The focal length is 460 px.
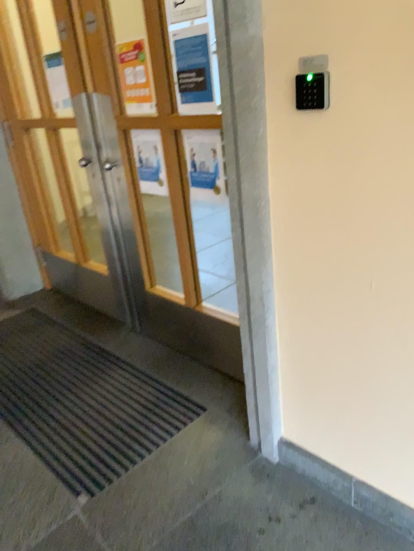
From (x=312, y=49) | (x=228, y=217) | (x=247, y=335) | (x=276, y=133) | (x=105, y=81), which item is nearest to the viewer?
(x=312, y=49)

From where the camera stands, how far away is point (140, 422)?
2.01 meters

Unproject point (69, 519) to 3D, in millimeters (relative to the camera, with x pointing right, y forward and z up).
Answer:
(-474, 1593, -863)

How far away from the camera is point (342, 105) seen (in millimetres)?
1112

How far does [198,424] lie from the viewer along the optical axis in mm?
1969

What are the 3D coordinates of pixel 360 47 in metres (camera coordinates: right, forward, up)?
(0.35, 1.04, 0.50)

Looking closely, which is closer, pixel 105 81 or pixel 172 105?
pixel 172 105

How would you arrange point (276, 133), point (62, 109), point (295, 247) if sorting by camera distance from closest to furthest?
point (276, 133) < point (295, 247) < point (62, 109)

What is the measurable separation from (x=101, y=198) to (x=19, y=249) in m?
1.21

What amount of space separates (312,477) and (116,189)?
1.61 m

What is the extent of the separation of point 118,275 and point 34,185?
1.07 meters

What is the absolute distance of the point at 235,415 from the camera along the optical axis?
2.00 metres

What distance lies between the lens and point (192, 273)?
7.16 ft

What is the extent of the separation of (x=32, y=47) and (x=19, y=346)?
5.57 ft

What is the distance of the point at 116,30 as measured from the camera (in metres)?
2.03

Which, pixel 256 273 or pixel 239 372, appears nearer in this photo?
pixel 256 273

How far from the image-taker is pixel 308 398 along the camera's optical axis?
5.08ft

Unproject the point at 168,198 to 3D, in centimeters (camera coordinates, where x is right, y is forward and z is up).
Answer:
(-17, 212, 33)

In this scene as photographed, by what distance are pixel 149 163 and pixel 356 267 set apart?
4.01ft

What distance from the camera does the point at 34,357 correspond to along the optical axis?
262 cm

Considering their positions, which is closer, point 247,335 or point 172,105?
point 247,335

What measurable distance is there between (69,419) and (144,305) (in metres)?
0.81

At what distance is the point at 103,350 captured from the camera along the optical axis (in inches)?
102
